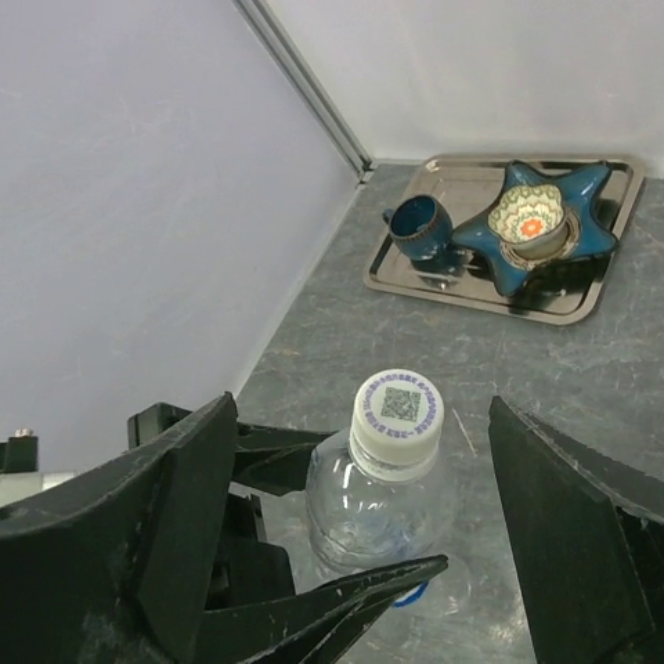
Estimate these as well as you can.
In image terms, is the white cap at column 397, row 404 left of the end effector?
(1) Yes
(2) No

(2) No

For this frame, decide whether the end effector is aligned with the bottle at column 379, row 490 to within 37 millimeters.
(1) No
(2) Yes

(1) No

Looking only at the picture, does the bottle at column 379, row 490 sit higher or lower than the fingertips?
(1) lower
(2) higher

(1) lower

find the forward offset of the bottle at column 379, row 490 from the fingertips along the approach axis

0.007 meters

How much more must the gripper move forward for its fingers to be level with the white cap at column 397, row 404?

0.018 meters

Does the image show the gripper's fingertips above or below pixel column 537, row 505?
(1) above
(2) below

(1) above

